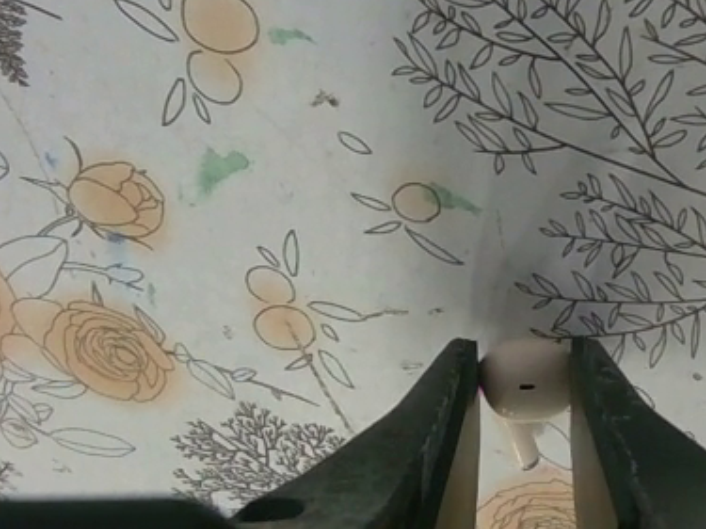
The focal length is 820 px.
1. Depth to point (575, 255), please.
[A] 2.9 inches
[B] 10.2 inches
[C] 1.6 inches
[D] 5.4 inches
[D] 5.4 inches
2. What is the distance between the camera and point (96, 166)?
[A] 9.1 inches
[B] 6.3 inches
[B] 6.3 inches
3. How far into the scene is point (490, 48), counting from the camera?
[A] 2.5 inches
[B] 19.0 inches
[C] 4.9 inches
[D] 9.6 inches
[C] 4.9 inches
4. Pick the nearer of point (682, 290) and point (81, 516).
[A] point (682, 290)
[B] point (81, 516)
[B] point (81, 516)
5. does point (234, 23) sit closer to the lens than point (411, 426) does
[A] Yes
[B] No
[B] No
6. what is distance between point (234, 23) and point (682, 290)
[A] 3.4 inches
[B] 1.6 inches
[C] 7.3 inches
[A] 3.4 inches
